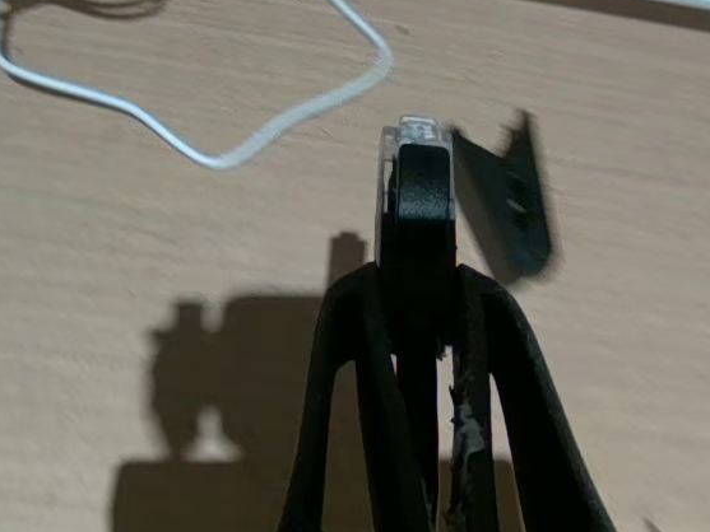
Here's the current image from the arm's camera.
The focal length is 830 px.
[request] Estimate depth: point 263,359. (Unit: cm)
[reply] 25.3 cm.
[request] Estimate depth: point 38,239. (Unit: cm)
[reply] 25.9 cm.
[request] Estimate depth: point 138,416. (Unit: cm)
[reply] 24.1 cm.
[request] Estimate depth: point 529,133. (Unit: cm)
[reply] 27.6 cm.
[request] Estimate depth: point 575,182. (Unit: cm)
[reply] 29.4 cm.
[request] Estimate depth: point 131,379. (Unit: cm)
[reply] 24.6 cm.
